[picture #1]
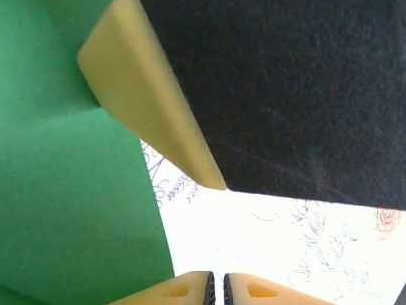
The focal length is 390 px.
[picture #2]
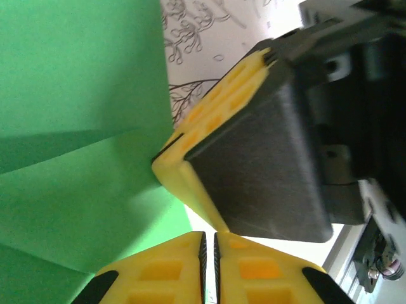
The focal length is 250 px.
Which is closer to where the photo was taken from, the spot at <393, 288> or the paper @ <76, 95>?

The paper @ <76, 95>

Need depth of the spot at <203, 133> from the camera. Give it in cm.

7.7 centimeters

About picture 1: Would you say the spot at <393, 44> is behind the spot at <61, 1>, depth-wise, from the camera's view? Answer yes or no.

No

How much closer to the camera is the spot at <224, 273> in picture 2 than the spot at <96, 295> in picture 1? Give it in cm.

3.0 centimeters

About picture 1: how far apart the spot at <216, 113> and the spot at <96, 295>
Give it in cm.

5.8 centimeters

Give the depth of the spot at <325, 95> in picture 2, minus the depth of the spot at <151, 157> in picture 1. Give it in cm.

-3.3 centimeters

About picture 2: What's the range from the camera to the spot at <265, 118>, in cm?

6.1 centimeters

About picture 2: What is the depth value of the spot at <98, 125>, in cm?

9.3 centimeters

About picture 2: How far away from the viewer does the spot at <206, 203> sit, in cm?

8.2 centimeters

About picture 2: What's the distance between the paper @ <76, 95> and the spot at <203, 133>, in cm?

4.9 centimeters

